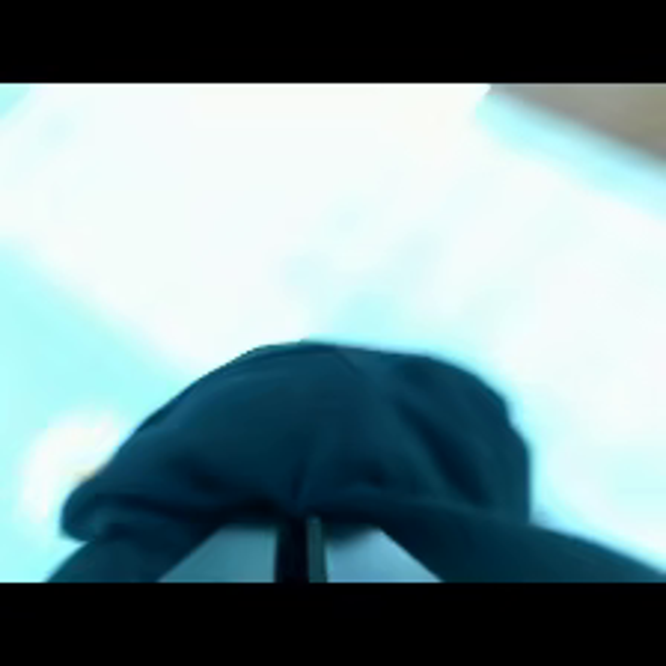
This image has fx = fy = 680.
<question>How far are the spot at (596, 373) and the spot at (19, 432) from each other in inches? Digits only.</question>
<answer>18.4</answer>
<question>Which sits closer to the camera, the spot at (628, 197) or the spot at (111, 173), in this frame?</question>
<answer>spot at (628, 197)</answer>
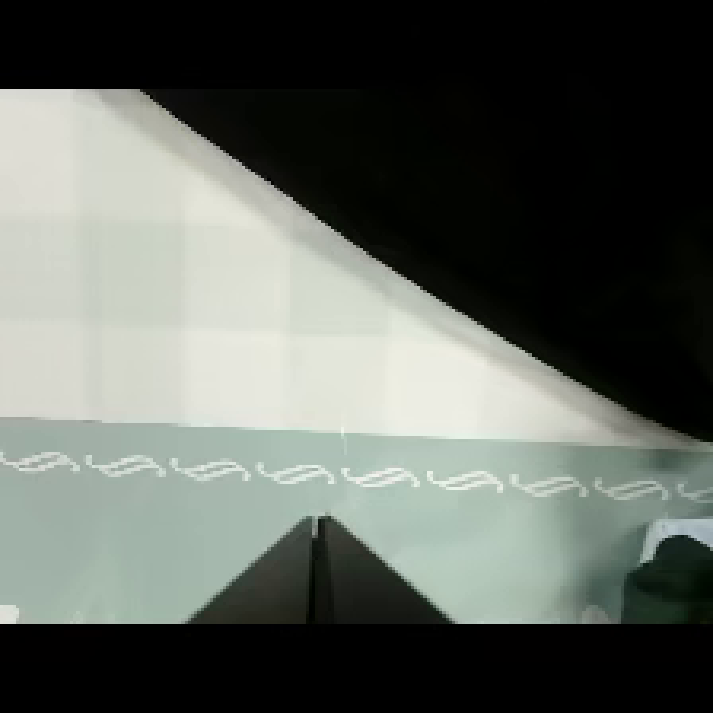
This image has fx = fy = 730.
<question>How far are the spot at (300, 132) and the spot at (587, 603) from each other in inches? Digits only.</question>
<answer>9.7</answer>
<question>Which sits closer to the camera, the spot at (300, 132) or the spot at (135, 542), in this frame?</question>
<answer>spot at (300, 132)</answer>
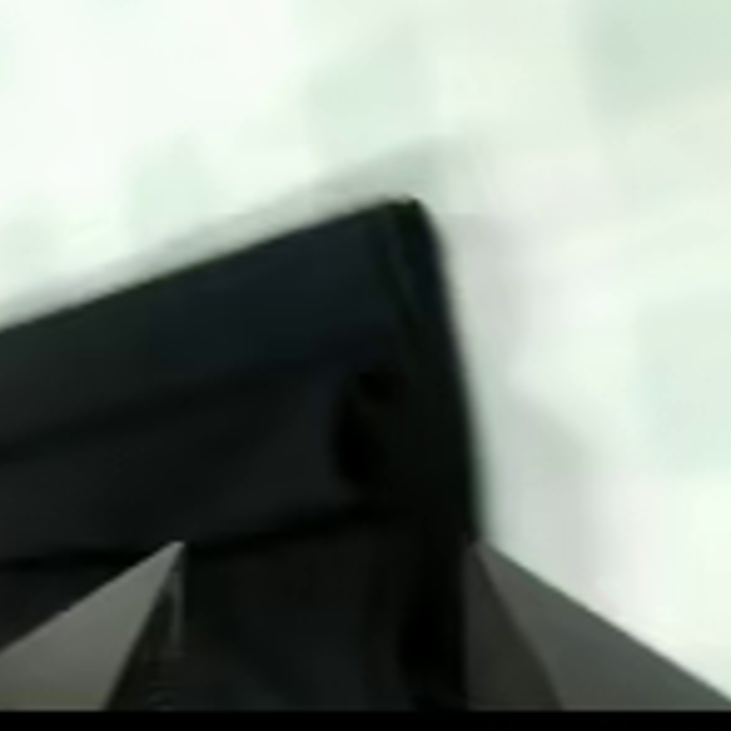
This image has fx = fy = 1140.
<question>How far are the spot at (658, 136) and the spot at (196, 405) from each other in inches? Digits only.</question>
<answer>5.7</answer>
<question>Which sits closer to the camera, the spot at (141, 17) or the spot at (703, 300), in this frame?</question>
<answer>spot at (703, 300)</answer>
